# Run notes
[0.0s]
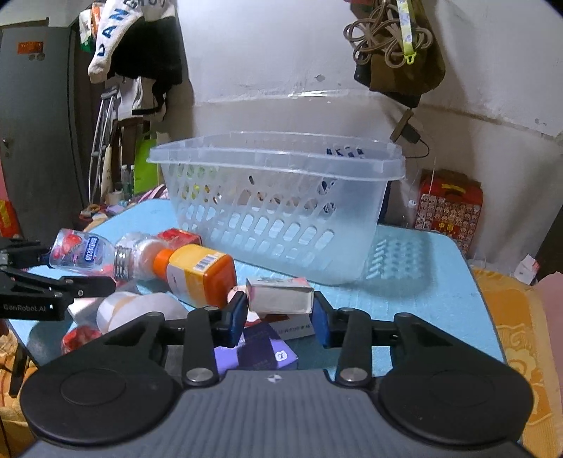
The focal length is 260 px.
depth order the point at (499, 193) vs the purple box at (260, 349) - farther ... the point at (499, 193)
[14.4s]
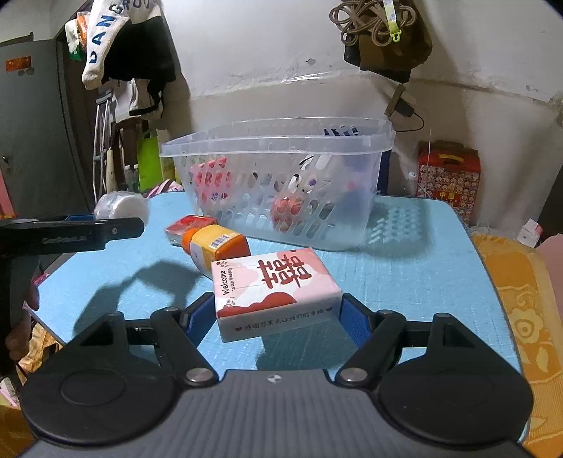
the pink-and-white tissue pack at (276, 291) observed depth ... 12 centimeters
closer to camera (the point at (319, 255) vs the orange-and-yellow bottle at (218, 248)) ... the orange-and-yellow bottle at (218, 248)
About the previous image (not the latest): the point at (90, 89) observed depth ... 146 centimeters
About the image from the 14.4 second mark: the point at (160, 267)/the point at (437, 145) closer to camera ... the point at (160, 267)
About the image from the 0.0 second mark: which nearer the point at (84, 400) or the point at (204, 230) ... the point at (84, 400)
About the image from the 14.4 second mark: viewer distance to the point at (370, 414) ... 4 centimeters
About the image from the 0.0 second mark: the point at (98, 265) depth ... 18 centimeters
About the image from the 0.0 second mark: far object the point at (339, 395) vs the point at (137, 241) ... the point at (137, 241)
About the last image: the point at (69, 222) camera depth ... 14 centimeters
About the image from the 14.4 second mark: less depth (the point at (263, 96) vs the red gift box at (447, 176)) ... the red gift box at (447, 176)
